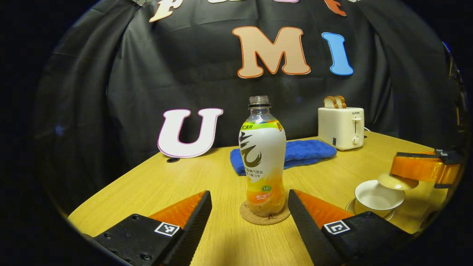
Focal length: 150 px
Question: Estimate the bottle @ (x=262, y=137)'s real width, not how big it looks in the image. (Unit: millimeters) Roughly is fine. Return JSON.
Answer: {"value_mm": 51}

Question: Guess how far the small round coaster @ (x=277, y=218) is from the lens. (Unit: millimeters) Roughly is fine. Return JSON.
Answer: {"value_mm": 182}

